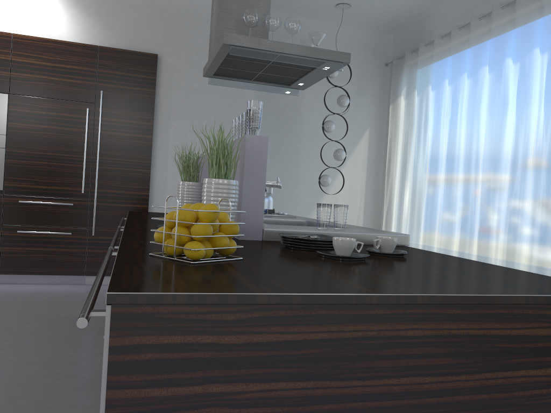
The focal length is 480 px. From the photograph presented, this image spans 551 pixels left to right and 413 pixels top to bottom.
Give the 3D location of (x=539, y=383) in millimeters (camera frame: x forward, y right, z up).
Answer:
(1124, 622, -418)

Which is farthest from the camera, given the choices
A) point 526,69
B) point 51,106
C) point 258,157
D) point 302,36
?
point 302,36

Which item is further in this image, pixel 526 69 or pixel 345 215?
pixel 526 69

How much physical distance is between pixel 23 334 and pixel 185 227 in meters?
2.56

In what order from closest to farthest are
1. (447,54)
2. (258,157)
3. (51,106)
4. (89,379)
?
1. (258,157)
2. (89,379)
3. (51,106)
4. (447,54)

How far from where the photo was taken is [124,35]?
5065mm

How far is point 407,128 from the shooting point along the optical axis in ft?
20.5

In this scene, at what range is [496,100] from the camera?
186 inches

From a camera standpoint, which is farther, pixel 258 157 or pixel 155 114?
pixel 155 114

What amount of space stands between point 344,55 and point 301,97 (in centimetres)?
322

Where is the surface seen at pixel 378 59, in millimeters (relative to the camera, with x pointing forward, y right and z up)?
(6865, 1475, 2110)

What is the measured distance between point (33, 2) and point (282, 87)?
276 cm

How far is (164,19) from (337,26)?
8.54ft

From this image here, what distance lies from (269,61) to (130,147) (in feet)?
7.24

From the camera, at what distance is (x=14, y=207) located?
4.77 metres

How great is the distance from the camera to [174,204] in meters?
5.27

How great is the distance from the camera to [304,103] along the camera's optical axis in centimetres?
657

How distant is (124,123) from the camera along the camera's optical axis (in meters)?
5.04

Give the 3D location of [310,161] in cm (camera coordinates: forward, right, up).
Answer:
(663, 49, 63)

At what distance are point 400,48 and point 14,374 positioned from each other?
6.07 m

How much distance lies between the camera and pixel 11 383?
96.7 inches

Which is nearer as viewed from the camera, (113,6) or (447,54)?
(113,6)

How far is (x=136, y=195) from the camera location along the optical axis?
16.7 feet
